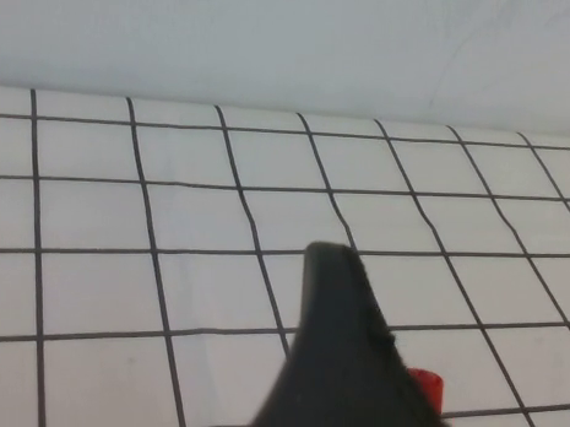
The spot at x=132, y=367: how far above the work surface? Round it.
0 centimetres

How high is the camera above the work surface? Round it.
25 centimetres

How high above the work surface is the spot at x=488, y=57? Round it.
5 centimetres

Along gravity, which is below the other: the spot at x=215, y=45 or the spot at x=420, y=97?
the spot at x=420, y=97

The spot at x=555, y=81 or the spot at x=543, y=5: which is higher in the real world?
the spot at x=543, y=5

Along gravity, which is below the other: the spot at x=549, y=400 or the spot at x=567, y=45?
the spot at x=549, y=400

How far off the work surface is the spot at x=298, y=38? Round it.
5 centimetres

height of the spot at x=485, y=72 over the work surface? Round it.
4 centimetres

